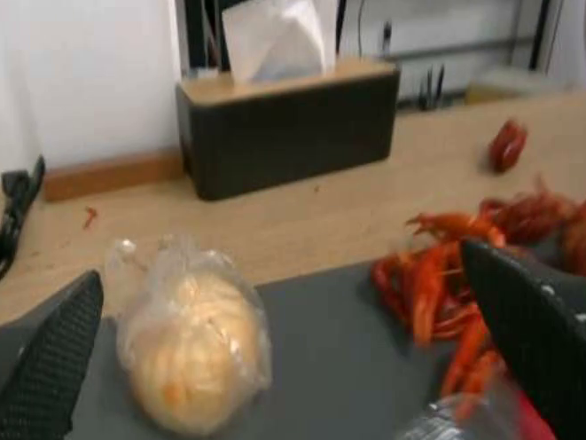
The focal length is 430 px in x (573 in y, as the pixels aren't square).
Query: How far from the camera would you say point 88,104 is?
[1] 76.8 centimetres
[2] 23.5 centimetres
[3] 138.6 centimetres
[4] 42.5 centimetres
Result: 4
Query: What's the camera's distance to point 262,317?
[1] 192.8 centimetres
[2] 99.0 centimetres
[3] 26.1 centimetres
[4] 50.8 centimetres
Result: 3
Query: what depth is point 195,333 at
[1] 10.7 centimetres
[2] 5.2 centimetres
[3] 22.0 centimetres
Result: 3
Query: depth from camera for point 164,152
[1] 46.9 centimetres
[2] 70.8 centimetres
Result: 1
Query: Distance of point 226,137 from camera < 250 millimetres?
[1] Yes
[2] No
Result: 2
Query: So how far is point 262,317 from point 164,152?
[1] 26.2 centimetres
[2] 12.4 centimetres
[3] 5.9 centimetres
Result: 1
